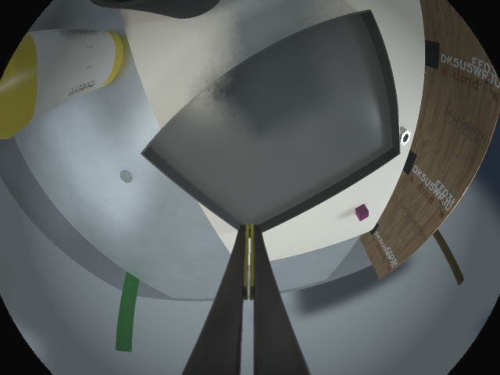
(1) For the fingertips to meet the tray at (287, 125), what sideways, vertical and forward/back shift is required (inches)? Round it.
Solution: 2 inches right, 2 inches up, 5 inches forward
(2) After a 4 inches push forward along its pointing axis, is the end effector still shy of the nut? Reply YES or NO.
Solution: YES
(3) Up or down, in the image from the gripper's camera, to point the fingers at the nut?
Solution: up
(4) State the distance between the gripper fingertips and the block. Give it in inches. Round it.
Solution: roughly 12 inches
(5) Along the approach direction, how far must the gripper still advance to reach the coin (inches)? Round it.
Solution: roughly 4 inches
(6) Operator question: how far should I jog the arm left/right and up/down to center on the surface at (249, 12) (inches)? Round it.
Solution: 0 inches left, 7 inches up
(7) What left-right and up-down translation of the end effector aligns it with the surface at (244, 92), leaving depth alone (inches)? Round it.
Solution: 0 inches left, 3 inches up
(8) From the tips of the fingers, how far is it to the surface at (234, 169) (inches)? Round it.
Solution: roughly 5 inches
